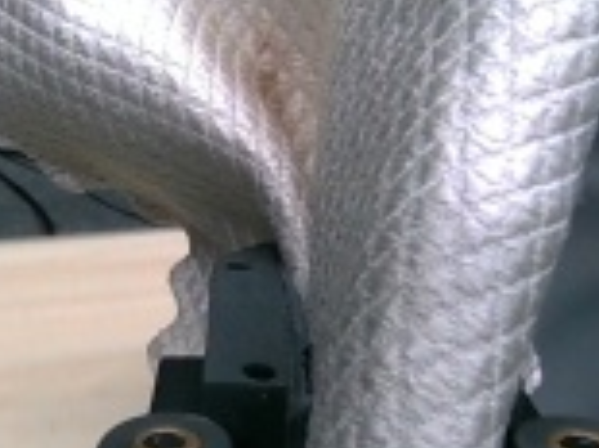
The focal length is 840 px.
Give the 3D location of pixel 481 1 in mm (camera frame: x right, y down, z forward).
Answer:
(16, -20, 78)

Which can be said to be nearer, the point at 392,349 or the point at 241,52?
the point at 392,349

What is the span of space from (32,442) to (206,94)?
0.978ft

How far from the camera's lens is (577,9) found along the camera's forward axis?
0.077 metres

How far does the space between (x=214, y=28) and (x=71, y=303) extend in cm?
34.0

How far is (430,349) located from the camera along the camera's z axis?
0.238ft

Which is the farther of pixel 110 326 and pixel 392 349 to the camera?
pixel 110 326

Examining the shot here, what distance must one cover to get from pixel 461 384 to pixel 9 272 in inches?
16.28

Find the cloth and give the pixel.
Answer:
(361,198)

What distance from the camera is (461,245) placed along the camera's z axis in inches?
2.90

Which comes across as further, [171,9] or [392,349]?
[171,9]

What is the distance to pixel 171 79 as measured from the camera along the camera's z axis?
117 mm

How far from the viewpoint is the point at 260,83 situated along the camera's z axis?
119mm

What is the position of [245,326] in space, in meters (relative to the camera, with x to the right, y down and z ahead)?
(-0.006, 0.011, 0.092)

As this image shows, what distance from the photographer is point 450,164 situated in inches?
2.95

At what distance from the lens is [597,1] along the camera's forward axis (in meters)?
0.077

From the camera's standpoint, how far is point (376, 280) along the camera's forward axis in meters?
0.076

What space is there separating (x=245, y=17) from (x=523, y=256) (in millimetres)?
62
